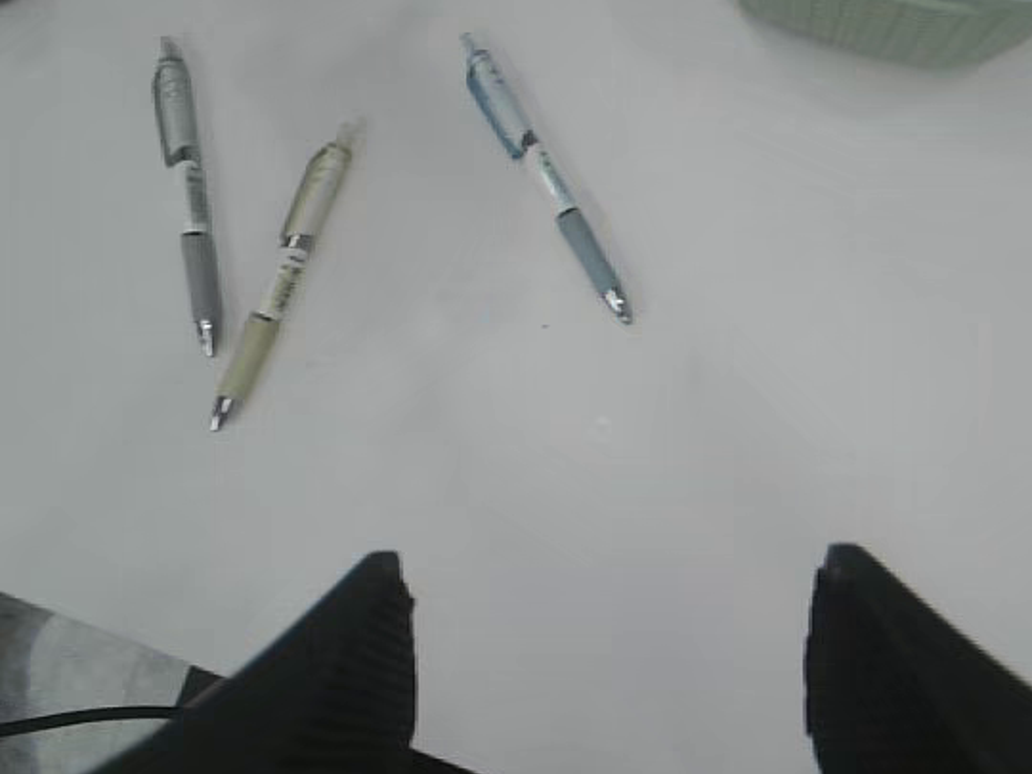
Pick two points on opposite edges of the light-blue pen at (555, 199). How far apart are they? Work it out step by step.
True span ≈ 15.1 cm
Edges: (462, 43), (629, 322)
Span in the image = √((629 − 462)² + (322 − 43)²) = 325 px
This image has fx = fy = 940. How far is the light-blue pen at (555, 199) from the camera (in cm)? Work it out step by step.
Distance from the camera = focal length × true span ÷ span in the image = 940 × 15.1 ÷ 325 = 43.7 cm
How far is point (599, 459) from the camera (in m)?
0.407
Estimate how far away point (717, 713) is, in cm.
39.3
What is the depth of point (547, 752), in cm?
39.8
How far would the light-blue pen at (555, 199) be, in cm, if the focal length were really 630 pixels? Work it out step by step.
Distance from the camera = focal length × true span ÷ span in the image = 630 × 15.1 ÷ 325 = 29.3 cm
